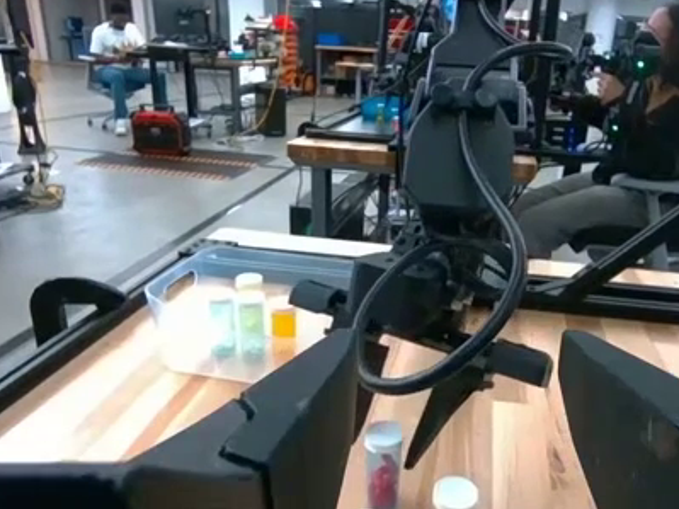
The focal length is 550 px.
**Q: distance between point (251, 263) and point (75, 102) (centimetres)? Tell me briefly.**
Roughly 559 centimetres in a straight line.

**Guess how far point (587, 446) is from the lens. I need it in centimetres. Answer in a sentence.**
It's 9 centimetres away.

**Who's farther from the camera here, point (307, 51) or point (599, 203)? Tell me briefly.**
Point (307, 51), I'd say.

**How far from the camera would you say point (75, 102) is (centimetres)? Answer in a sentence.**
That's 561 centimetres.

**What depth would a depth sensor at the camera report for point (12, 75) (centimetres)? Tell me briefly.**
Depth: 388 centimetres.

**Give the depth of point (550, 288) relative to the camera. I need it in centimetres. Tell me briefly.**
Somewhere near 69 centimetres.

